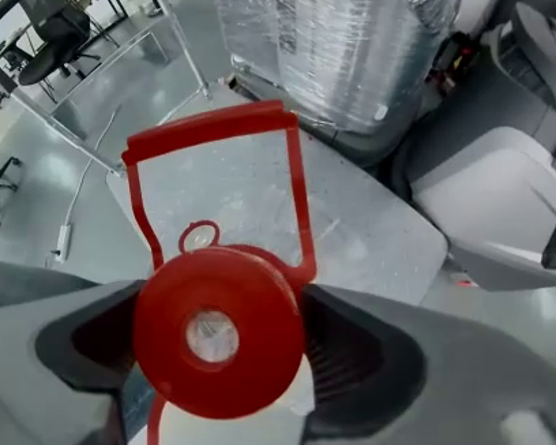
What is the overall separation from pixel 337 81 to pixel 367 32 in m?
0.148

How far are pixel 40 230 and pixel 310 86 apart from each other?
174.2 cm

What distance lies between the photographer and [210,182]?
2.002 ft

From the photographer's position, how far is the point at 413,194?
0.604 metres

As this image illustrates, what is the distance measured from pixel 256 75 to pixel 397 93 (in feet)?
1.505

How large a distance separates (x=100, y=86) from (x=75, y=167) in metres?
1.019

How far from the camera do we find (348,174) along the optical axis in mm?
624

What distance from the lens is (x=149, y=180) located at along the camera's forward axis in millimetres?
606

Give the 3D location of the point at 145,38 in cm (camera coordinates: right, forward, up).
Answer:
(-35.9, 36.7, 53.1)

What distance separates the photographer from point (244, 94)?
27.56 inches

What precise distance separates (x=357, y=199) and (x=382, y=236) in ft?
0.403

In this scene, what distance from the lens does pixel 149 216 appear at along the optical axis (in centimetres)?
58.0

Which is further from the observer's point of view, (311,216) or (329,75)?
(311,216)

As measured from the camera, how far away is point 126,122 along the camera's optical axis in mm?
870

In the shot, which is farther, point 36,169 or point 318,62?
point 36,169

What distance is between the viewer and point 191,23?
1.140 metres

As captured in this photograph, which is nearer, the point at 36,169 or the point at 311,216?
the point at 311,216

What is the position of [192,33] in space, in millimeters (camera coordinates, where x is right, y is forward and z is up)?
(-582, 1093, 1458)

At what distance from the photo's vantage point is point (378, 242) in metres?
0.581

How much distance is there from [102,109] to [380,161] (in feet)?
3.126

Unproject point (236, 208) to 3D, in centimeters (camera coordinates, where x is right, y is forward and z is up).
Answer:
(-11.9, 59.4, 4.0)

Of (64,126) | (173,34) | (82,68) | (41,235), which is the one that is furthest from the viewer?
(82,68)

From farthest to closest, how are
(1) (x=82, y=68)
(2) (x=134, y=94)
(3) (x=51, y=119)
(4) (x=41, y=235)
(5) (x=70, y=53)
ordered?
(1) (x=82, y=68) → (4) (x=41, y=235) → (5) (x=70, y=53) → (2) (x=134, y=94) → (3) (x=51, y=119)
